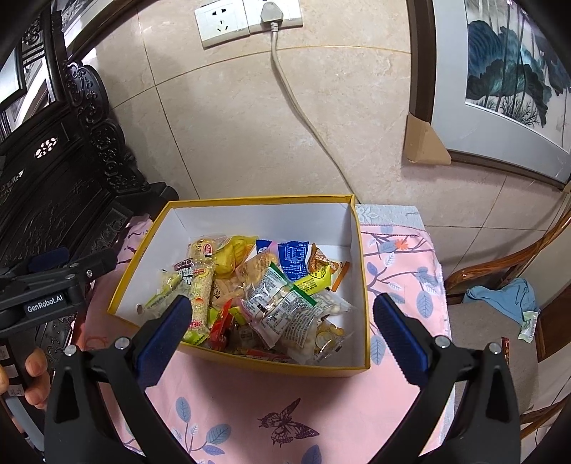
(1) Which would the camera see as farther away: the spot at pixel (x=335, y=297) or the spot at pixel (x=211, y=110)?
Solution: the spot at pixel (x=211, y=110)
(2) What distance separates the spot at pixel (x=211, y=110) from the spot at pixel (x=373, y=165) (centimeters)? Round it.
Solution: about 34 cm
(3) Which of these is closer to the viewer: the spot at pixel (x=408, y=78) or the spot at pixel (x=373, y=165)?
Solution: the spot at pixel (x=408, y=78)
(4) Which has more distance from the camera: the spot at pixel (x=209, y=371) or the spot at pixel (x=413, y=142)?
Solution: the spot at pixel (x=413, y=142)
